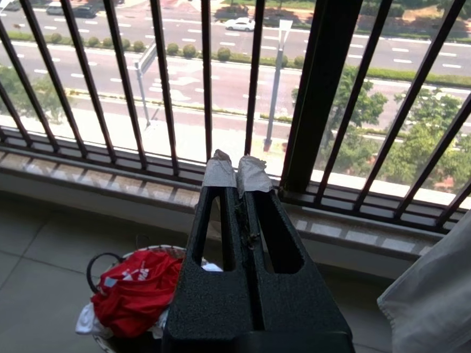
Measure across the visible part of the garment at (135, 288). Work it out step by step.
Physical size ≈ 24.3 cm
Edge pixels: (109, 327), (160, 252)
Size in the image = √((160 - 109)² + (327 - 252)²) = 91 px
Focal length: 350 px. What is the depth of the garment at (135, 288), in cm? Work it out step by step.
Depth = focal length · physical size / size in the image = 350 · 24.3 / 91 = 93.5 cm
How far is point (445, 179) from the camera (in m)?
1.011
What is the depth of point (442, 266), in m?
0.644
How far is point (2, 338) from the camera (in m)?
1.238
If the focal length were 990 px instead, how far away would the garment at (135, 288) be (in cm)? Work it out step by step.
Depth = focal length · physical size / size in the image = 990 · 24.3 / 91 = 264.4 cm
